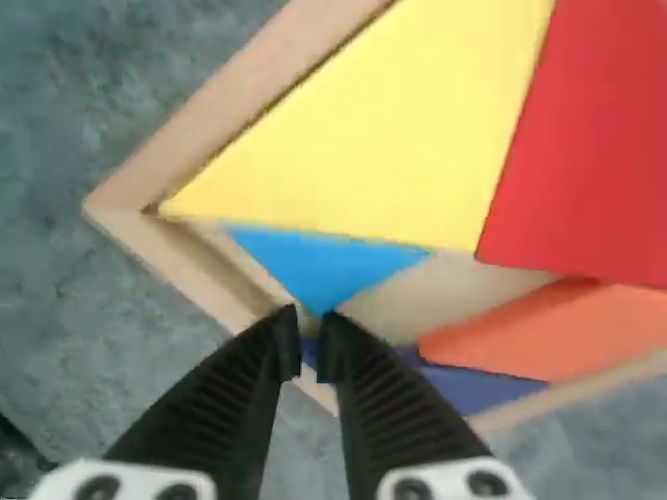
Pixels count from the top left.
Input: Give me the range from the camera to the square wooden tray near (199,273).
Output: 0.118 metres
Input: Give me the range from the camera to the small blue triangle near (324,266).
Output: 0.118 metres
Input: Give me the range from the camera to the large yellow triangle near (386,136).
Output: 0.093 metres
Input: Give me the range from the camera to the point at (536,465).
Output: 0.174 metres
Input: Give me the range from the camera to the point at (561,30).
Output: 0.079 metres
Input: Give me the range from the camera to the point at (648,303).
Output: 0.110 metres
